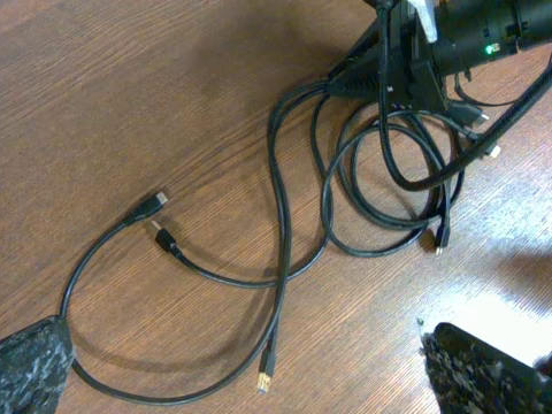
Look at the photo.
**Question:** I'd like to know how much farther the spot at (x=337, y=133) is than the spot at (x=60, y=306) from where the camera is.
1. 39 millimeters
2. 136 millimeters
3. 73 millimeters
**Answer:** 3

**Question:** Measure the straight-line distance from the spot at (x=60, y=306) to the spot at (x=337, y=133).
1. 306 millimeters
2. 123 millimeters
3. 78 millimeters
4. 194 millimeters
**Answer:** 1

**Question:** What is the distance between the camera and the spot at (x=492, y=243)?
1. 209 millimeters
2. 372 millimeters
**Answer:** 2

